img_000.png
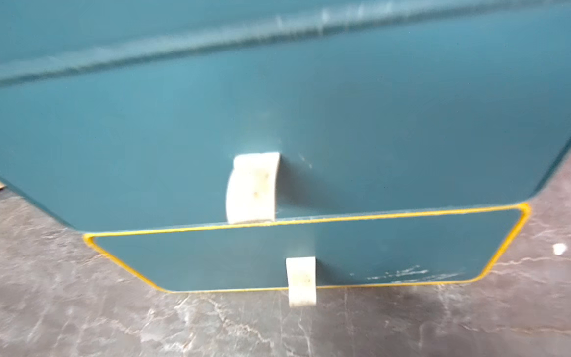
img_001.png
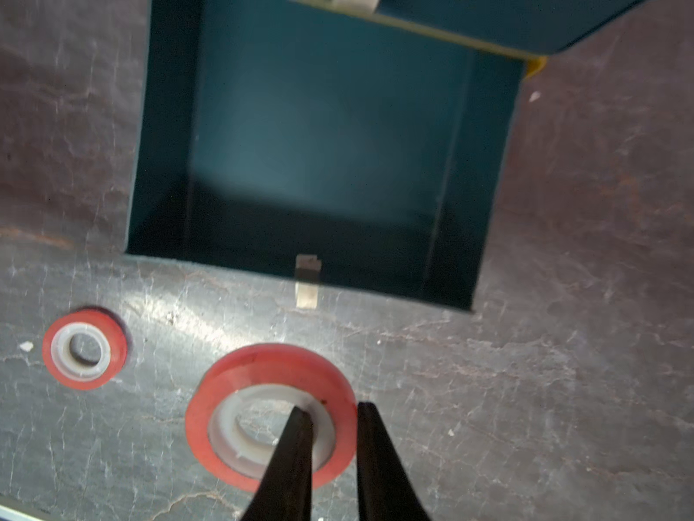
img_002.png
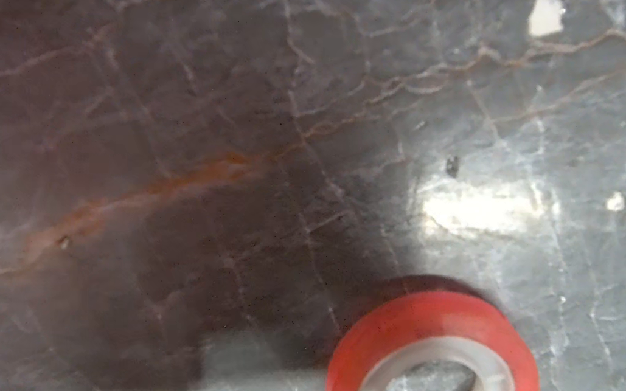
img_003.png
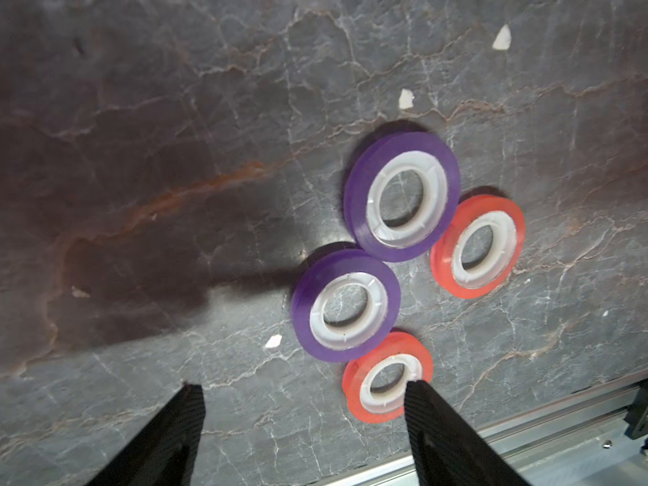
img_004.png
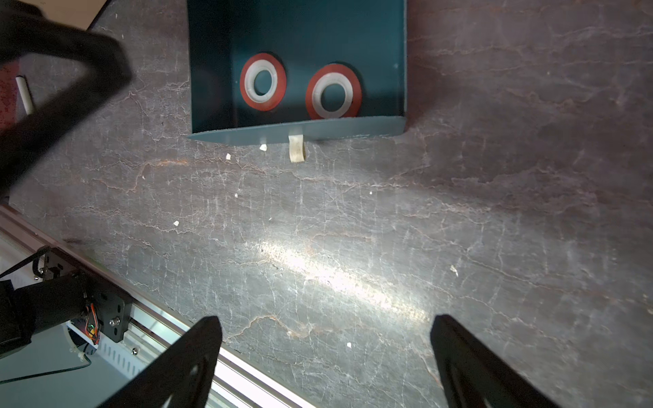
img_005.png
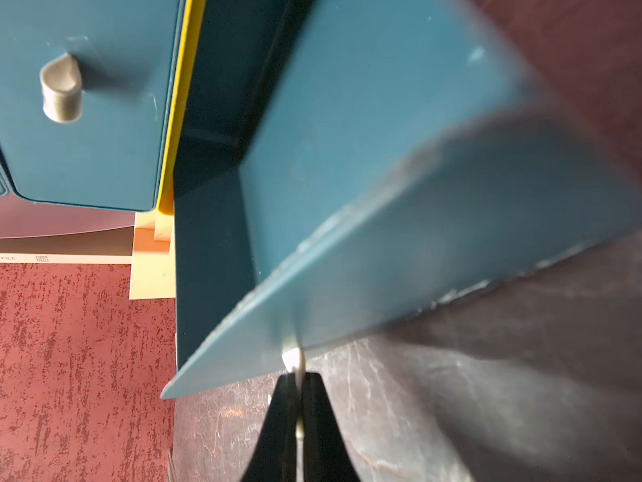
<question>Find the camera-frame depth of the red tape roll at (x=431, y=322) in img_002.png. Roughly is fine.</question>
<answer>93 millimeters</answer>
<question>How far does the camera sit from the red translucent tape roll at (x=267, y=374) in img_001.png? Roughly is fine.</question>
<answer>79 millimeters</answer>
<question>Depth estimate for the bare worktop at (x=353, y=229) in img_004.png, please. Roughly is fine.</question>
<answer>229 millimeters</answer>
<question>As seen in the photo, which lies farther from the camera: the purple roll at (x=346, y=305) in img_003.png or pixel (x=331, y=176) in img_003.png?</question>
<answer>The purple roll at (x=346, y=305) in img_003.png</answer>
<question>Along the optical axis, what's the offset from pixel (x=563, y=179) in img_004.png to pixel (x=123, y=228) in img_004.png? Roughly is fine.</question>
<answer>159 millimeters</answer>
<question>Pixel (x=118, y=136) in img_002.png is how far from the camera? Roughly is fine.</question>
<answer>81 millimeters</answer>
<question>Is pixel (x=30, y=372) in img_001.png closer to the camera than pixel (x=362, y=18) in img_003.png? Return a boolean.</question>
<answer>False</answer>
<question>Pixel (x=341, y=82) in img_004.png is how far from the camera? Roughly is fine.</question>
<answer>216 millimeters</answer>
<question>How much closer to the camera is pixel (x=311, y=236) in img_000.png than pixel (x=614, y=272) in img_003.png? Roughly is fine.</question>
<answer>68 millimeters</answer>
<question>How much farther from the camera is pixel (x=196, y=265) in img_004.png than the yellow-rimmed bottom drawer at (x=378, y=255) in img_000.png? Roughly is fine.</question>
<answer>146 millimeters</answer>
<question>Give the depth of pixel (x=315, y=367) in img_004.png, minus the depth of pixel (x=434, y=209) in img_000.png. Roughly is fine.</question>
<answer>135 millimeters</answer>
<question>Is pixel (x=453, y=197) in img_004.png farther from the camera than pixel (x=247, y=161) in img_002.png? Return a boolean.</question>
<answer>True</answer>
